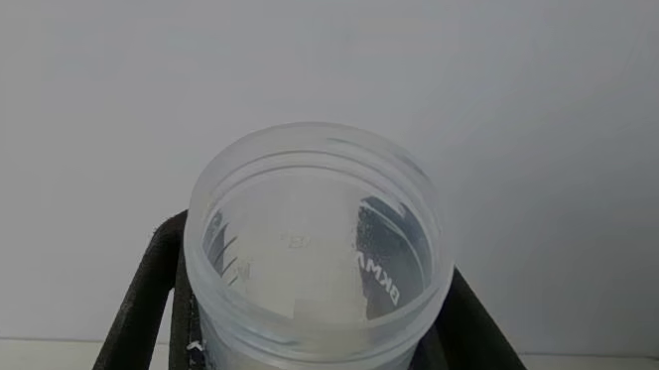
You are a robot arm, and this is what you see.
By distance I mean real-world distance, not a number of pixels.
straight-line distance pixel 32,280 to pixel 14,238	0.029 m
spatial distance pixel 544,206 to pixel 109,86	0.202 m
pixel 544,206 depth estimate	0.316 m
pixel 14,238 depth value	0.291 m
nearer to lens (pixel 161,61 / pixel 32,280)	Pixel 161,61
